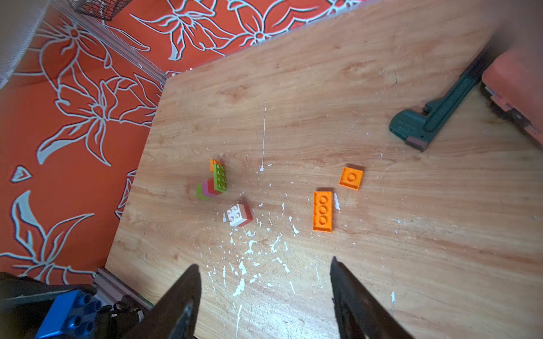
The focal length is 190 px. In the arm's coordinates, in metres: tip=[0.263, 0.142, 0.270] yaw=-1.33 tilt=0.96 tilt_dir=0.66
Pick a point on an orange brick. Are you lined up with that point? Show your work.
Orange brick: pixel (321, 197)
Going straight down, the gripper lands at: (348, 256)
Error right in the image ≈ -0.030 m
Error up in the image ≈ 0.091 m
Image right, in the arm's axes = (cos(yaw), sin(yaw)) = (cos(-1.33), sin(-1.33)) = (0.238, -0.971)
Image up, in the arm's axes = (-sin(yaw), cos(yaw)) = (0.971, 0.238)
Move = error right × image right + error up × image up = -0.030 × (0.238, -0.971) + 0.091 × (0.971, 0.238) = (0.081, 0.051) m
New position = tip + move = (0.263, 0.142) + (0.081, 0.051) = (0.344, 0.193) m
Length of the move = √(0.081² + 0.051²) = 0.096 m
Lined up (within 0.02 m)? 0.096 ≥ 0.02, so no
